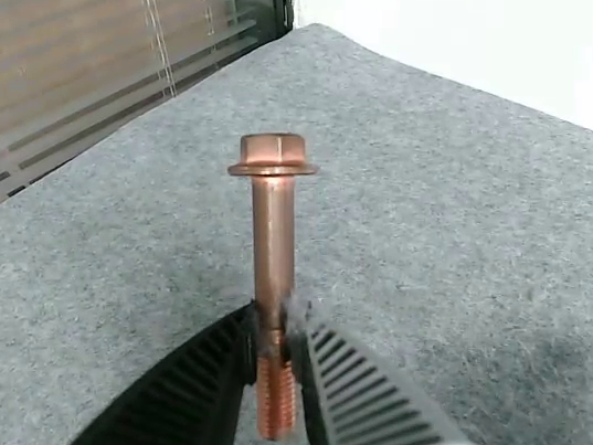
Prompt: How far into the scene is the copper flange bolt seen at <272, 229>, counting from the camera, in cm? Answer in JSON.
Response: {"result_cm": 12.2}

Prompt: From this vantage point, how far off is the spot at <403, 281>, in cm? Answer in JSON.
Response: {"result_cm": 37.8}

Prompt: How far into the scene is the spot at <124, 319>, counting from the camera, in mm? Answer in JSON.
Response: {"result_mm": 368}

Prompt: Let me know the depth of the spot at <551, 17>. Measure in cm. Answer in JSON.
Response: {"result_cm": 45.6}

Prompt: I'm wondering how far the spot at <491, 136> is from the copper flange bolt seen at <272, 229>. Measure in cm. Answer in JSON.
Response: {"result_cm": 42.2}

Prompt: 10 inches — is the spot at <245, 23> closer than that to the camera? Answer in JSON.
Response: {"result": false}

